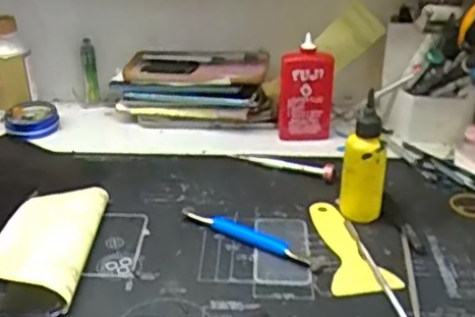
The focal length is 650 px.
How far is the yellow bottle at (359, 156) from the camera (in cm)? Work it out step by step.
Edge pixels: (373, 89), (357, 223)
Real size ~ 11.8 cm
Size in pixels = sqrt((373 - 357)**2 + (223 - 89)**2) = 135 px
Depth = focal length * real size / size in pixels = 650 * 11.8 / 135 = 56.8 cm
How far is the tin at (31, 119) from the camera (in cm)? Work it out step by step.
Edge pixels: (3, 120), (60, 120)
Real size ~ 6.8 cm
Size in pixels = 60 - 3 = 57 px
Depth = focal length * real size / size in pixels = 650 * 6.8 / 57 = 77.5 cm
